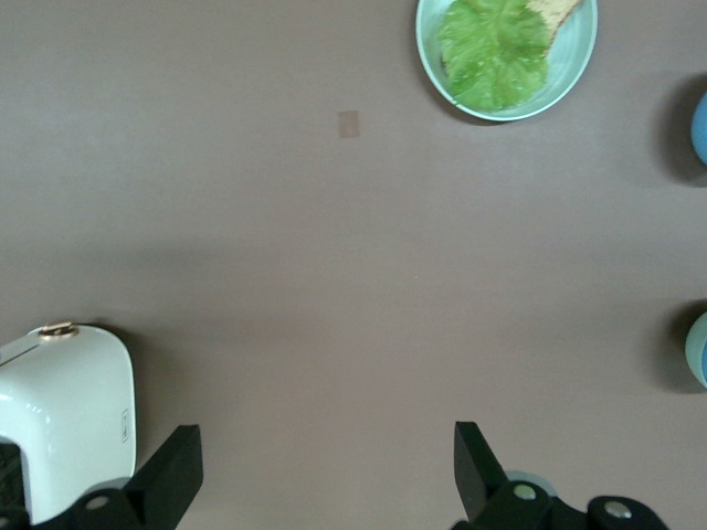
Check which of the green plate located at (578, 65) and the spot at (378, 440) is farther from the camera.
the spot at (378, 440)
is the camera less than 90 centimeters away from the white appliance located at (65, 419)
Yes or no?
yes
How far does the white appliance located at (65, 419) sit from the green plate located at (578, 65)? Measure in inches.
25.6 inches
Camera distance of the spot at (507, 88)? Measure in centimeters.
46.0 centimeters
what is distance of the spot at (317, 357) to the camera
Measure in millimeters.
551 millimeters
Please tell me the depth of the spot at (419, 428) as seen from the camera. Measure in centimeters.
57.5 centimeters
